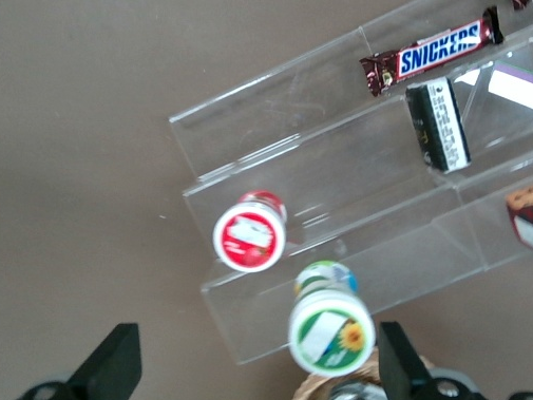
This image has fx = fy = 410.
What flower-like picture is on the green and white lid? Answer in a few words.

a yellow sunflower

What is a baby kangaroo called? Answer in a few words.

a joey

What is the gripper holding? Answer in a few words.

nothing

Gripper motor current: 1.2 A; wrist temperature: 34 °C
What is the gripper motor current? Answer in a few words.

1.2 A

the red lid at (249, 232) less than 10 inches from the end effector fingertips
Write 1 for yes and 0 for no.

1

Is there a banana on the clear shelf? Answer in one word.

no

